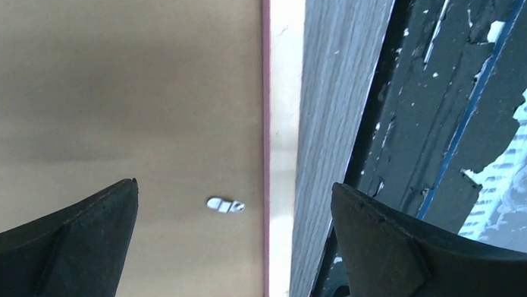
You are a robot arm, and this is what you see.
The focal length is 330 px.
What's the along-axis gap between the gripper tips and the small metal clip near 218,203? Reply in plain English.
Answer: Depth-wise, along the approach, the small metal clip near 218,203 lies in front of the fingers by 0.02 m.
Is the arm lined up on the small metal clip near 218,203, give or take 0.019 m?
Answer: no
